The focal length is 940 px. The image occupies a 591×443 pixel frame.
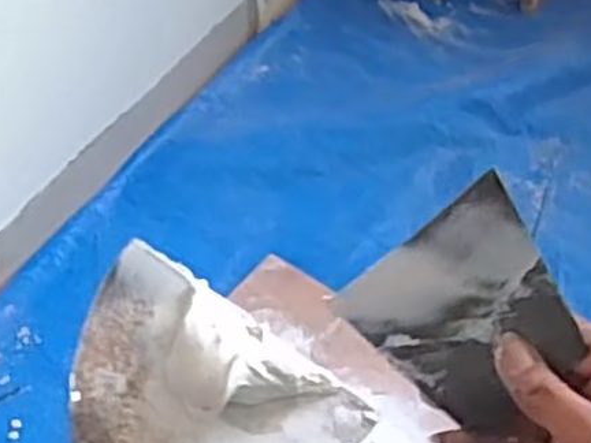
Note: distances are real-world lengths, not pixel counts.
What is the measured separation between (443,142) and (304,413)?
85.3cm

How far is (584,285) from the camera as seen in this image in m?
1.095

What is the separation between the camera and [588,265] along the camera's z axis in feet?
3.652

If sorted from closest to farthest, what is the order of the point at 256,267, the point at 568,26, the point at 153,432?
the point at 153,432 → the point at 256,267 → the point at 568,26

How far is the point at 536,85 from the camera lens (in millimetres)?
1317

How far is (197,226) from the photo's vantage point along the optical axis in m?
1.136

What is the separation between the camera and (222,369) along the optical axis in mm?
418

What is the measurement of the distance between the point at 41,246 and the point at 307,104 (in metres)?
0.396

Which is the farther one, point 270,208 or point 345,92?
point 345,92

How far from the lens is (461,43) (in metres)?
1.379

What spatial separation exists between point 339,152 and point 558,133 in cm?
31.6

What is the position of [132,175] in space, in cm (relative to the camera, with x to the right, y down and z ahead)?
(-20.1, -5.7, 116.1)

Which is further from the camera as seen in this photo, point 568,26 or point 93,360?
point 568,26

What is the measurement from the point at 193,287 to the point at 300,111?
81.5 cm

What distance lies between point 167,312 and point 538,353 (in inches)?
7.01

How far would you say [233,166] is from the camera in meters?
1.179

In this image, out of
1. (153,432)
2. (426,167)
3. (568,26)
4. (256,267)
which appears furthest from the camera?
(568,26)

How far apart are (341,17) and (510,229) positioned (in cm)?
101.8

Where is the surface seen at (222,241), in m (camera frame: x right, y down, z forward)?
(-0.088, 0.024, 1.131)

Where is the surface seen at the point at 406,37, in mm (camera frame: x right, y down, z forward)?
(167, -275, 1391)

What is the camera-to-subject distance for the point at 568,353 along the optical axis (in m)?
0.443

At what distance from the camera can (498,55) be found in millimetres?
1356

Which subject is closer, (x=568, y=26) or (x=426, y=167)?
(x=426, y=167)
